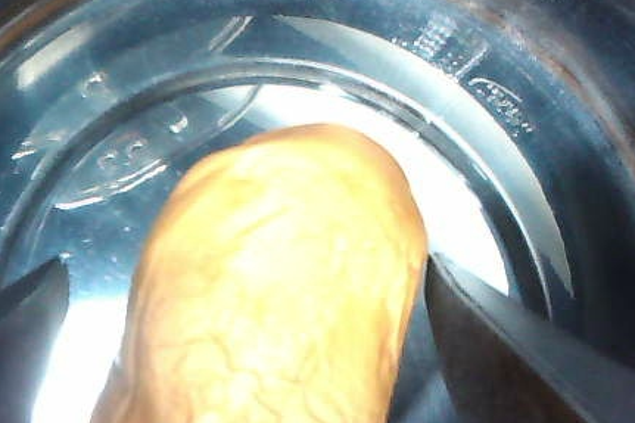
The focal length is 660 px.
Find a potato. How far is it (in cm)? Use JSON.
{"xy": [279, 274], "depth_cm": 9.9}
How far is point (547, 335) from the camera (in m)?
0.09
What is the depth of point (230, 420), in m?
0.10
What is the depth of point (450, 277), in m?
0.12
